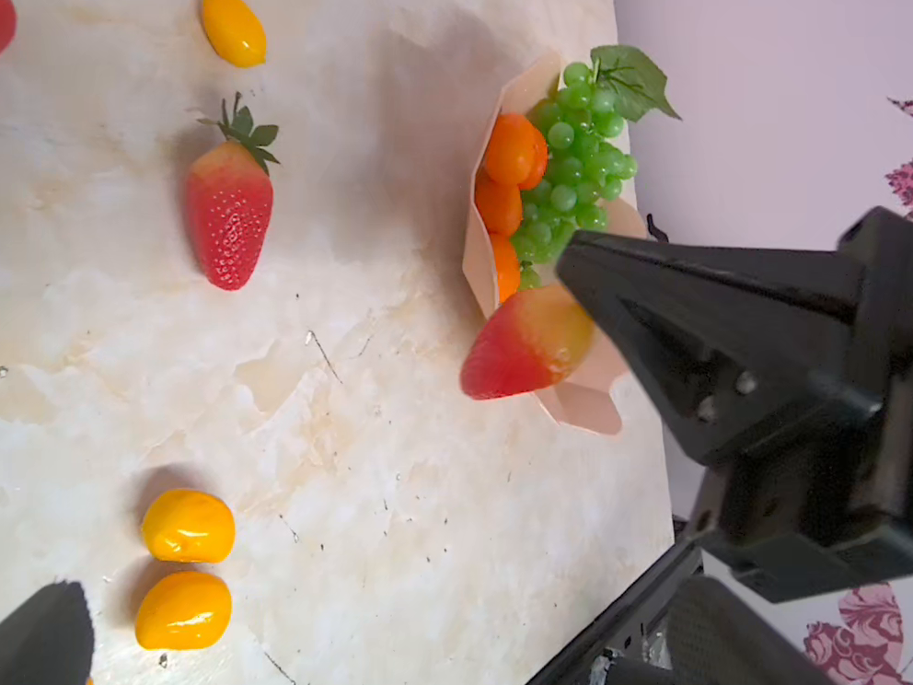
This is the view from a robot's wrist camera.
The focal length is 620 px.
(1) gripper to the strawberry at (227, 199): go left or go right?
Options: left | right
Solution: left
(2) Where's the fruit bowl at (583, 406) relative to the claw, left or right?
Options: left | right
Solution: right
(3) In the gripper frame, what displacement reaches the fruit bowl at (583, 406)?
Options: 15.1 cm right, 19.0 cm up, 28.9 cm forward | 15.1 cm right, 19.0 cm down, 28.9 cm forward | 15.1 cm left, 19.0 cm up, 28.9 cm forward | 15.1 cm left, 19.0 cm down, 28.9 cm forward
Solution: 15.1 cm right, 19.0 cm down, 28.9 cm forward
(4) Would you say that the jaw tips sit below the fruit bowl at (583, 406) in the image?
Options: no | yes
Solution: yes
